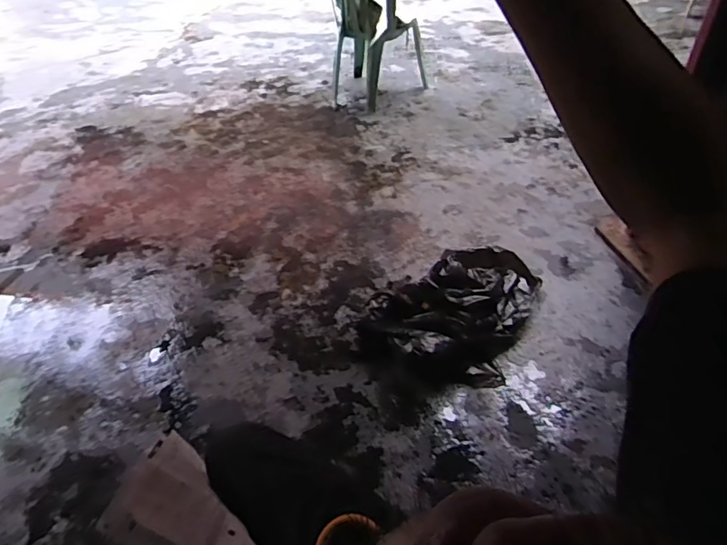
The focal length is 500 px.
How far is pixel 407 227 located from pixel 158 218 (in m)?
1.001

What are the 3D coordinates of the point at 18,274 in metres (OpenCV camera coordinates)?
(-1.256, 0.008, 1.830)

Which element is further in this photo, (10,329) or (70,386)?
(10,329)

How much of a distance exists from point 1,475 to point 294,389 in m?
0.748

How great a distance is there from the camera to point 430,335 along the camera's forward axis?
4.417 ft

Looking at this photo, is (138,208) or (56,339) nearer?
(56,339)

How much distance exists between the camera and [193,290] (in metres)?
1.695

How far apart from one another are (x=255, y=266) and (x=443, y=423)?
0.867m

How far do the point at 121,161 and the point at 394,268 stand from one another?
1.461 metres

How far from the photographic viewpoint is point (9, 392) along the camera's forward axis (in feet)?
4.669

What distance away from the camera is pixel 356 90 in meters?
2.731

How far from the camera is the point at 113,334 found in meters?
1.588

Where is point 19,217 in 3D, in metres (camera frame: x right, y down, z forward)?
(-1.407, -0.225, 2.057)

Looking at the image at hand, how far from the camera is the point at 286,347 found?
59.47 inches

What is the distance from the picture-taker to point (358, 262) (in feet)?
5.823

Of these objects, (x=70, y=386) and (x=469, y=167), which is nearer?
(x=70, y=386)

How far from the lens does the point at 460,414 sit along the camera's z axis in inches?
52.04

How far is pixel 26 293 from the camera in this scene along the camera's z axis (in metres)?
1.757

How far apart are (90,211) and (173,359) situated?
935mm

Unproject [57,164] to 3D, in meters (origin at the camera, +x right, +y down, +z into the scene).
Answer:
(-1.423, -0.503, 2.337)

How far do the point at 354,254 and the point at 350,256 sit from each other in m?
0.017

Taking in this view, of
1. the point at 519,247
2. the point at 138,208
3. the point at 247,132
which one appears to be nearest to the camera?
the point at 519,247

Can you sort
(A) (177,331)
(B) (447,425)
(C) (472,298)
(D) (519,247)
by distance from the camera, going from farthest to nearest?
(D) (519,247)
(A) (177,331)
(C) (472,298)
(B) (447,425)
